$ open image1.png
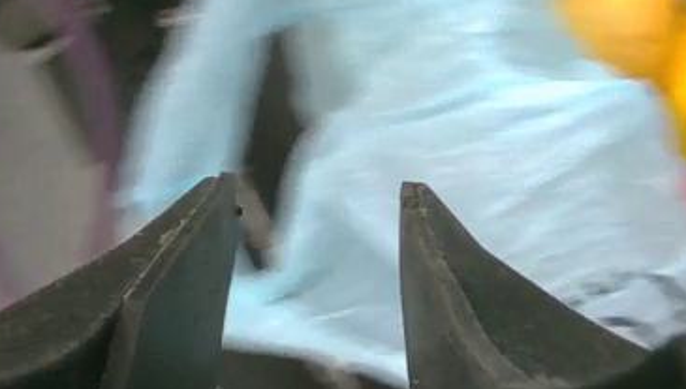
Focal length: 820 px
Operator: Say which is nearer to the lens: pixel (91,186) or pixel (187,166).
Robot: pixel (187,166)
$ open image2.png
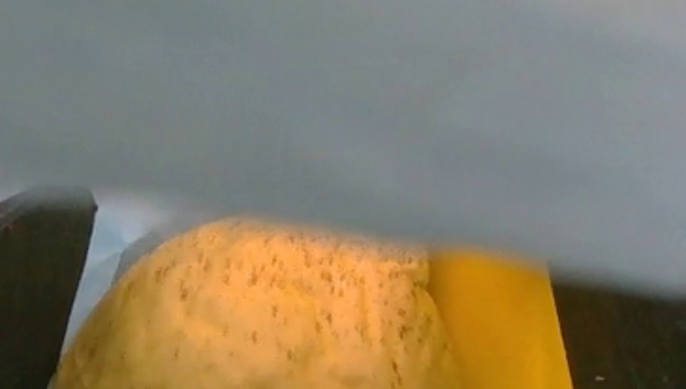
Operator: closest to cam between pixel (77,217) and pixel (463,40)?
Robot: pixel (77,217)
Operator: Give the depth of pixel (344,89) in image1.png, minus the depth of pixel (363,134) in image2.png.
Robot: 7.0 centimeters
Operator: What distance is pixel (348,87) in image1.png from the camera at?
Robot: 25.6 centimeters
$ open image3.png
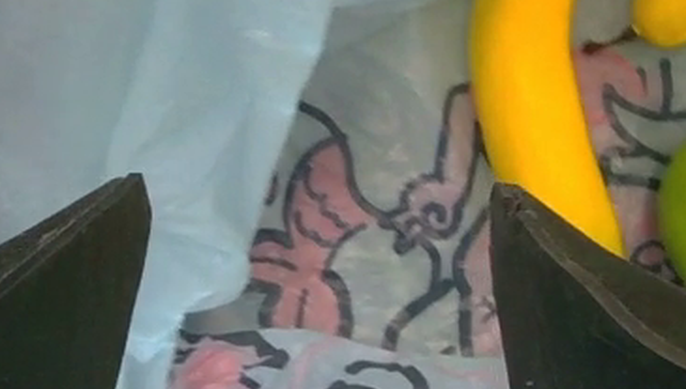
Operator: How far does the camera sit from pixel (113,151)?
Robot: 19.8 centimeters
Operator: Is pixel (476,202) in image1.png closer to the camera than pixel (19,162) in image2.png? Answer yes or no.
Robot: no
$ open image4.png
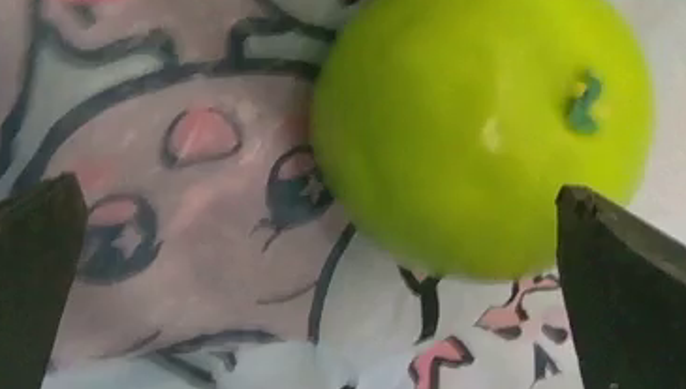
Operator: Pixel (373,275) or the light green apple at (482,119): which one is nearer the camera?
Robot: the light green apple at (482,119)
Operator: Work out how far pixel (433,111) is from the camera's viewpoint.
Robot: 17.6 centimeters
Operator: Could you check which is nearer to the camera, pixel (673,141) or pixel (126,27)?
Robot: pixel (126,27)
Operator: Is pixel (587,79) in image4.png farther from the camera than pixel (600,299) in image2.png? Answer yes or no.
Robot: yes
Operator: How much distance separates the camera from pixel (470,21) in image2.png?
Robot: 18.8 centimeters
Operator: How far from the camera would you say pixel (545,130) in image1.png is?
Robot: 20.8 centimeters
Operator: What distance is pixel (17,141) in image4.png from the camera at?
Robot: 18.1 centimeters
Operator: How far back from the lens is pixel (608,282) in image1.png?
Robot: 21.1 centimeters
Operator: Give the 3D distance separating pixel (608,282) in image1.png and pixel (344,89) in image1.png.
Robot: 9.9 centimeters
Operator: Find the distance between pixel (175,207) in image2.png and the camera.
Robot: 18.8 centimeters
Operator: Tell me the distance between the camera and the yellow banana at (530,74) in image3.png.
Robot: 27.6 centimeters
